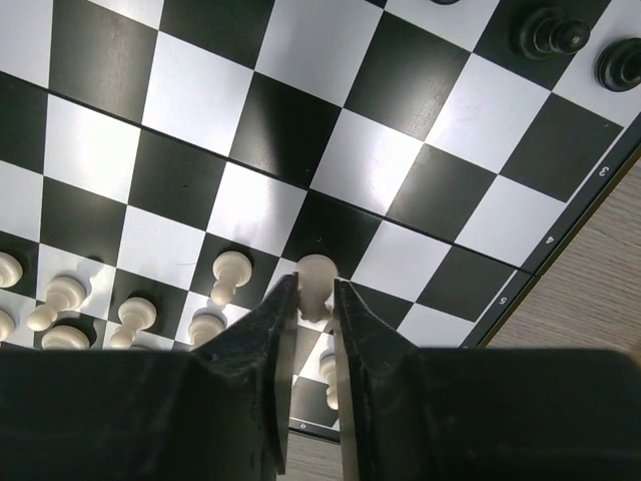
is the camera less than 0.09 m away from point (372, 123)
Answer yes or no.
no
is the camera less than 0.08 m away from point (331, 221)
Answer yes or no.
no
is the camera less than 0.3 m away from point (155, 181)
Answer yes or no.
yes
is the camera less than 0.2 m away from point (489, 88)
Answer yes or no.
yes
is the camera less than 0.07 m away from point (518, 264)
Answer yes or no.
no
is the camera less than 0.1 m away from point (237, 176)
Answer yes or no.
no
